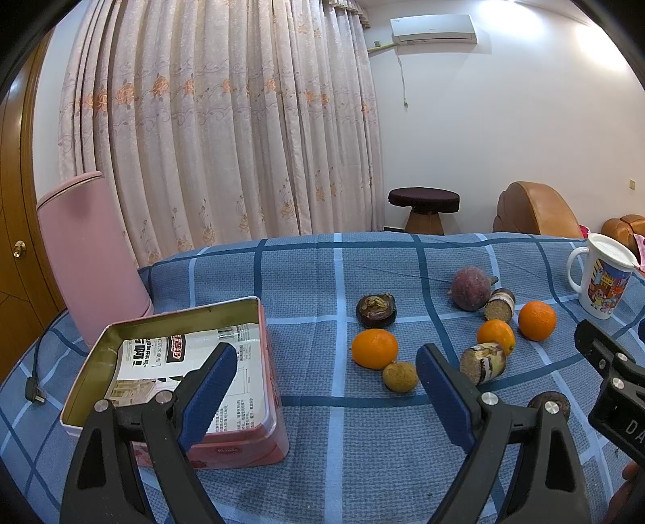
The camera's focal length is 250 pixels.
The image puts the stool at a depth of 68 in.
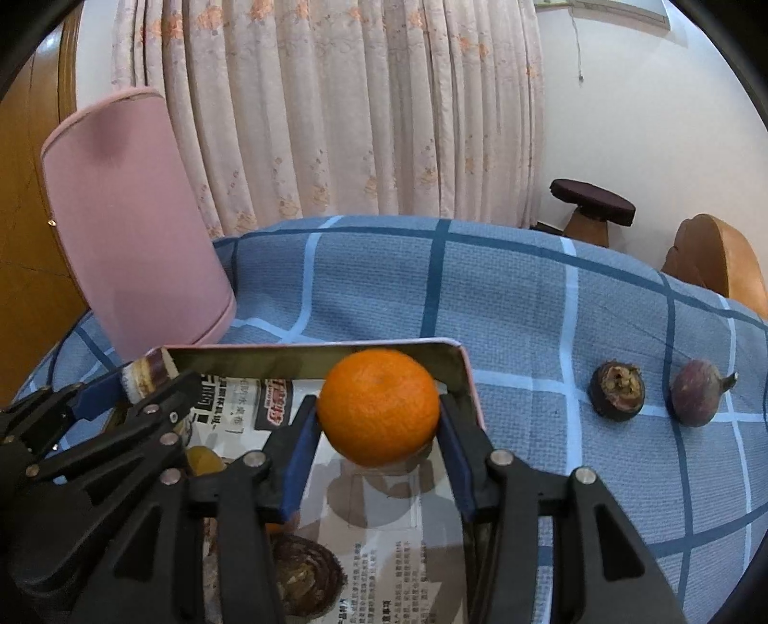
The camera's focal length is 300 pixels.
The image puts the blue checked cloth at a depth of 7 in.
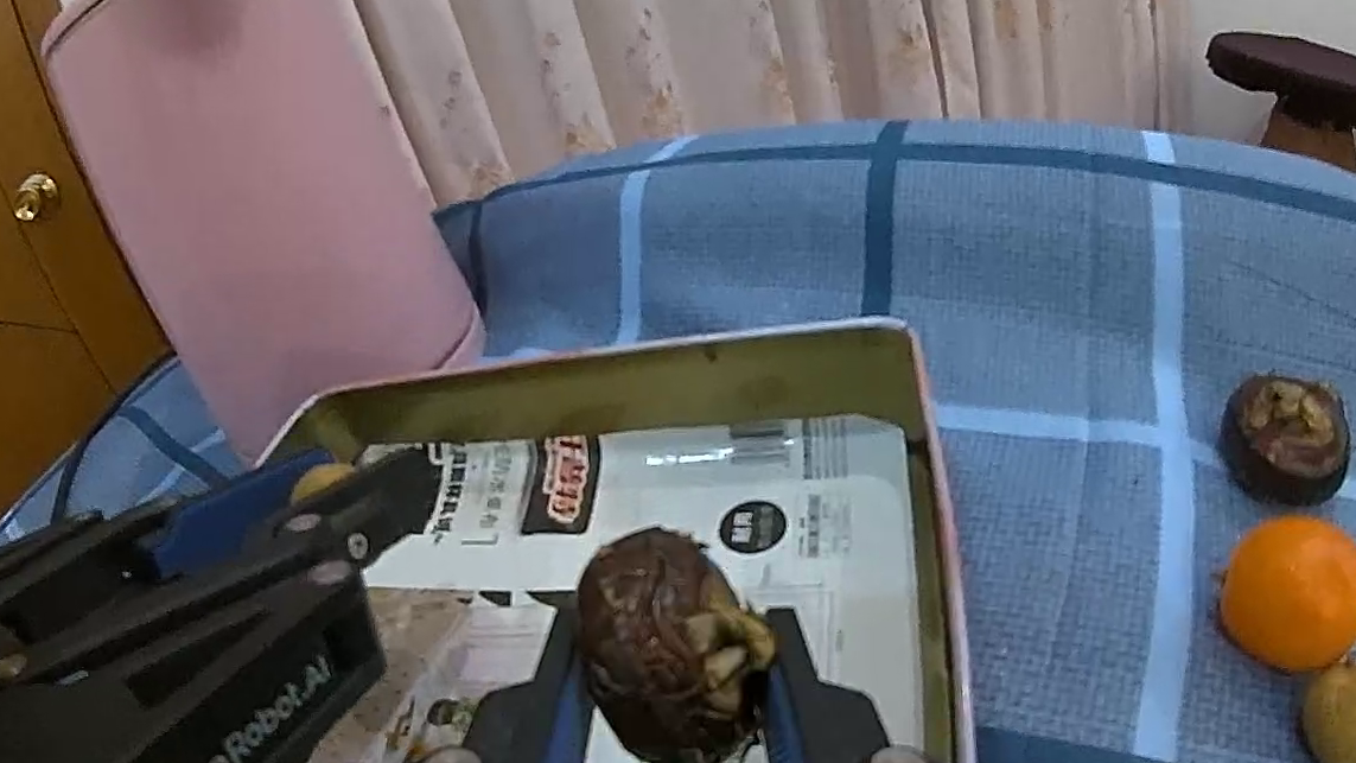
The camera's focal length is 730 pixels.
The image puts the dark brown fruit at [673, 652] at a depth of 4 in.
